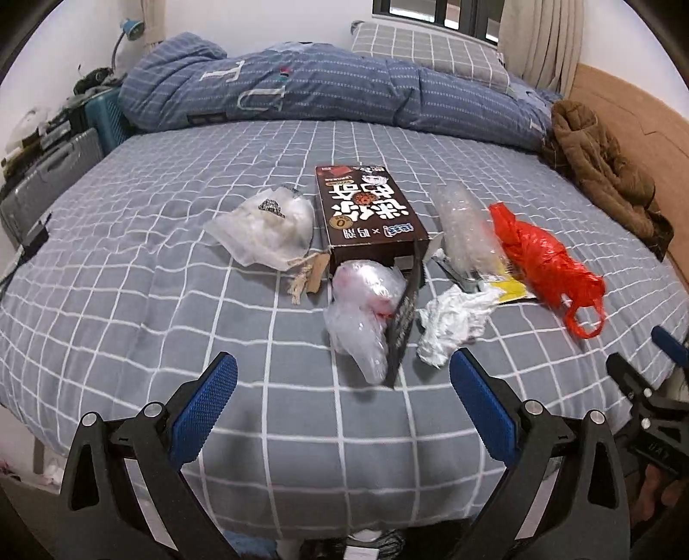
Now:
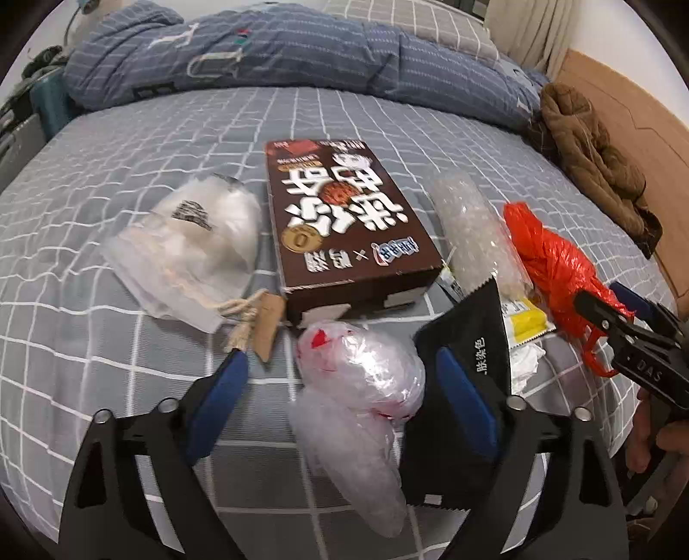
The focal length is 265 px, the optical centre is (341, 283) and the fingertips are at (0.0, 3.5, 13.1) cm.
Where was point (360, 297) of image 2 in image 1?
[376, 256]
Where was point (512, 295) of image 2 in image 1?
[494, 270]
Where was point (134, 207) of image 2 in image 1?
[216, 207]
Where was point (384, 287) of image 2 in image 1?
[391, 252]
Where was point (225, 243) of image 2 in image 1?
[292, 227]
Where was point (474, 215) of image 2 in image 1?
[461, 213]
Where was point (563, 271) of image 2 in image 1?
[533, 248]
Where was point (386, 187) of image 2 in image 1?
[396, 195]
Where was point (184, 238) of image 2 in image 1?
[264, 223]
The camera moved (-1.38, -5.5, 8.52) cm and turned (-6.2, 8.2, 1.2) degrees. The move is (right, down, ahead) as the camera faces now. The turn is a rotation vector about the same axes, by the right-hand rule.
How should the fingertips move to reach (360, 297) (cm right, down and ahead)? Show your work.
Match in image 1: (376, 256)
Lens distortion: small
Without the rotation = (376, 256) rotated by (6.2, -8.2, -1.2) degrees = (337, 227)
Shift in y = 227 − 297 = -70 px
Pixels from centre = 227 − 283 = -56 px
Depth = (focal length × move down − pixels from centre × move ahead) / shift = (265 × (-5.5) − (-56) × 8.52) / (-70) = (-1457.5 − (-477.12)) / (-70) = -980.38 / (-70) = 14.0 cm
Right of the camera = (x − centre x) × depth / focal length = (360 − 341) × 14.0 / 265 = 1.0 cm
Down from the camera = (y − centre y) × depth / focal length = (297 − 283) × 14.0 / 265 = 0.7 cm
Offset = (right, down, depth) − fingertips = (1.0, 0.7, 14.0) − (0.0, 3.5, 13.1) = (1.0, -2.8, 0.9) cm
Would the fingertips close on that exact spot? no
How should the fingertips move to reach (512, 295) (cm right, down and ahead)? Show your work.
Match in image 1: (494, 270)
Lens distortion: too large to triangulate
Estimated depth ≈ 17.6 cm
Right of the camera ≈ 13.3 cm
Down from the camera ≈ 0.9 cm
Offset = (right, down, depth) − fingertips = (13.3, 0.9, 17.6) − (0.0, 3.5, 13.1) = (13.3, -2.6, 4.5) cm
Would the fingertips close on that exact spot? no
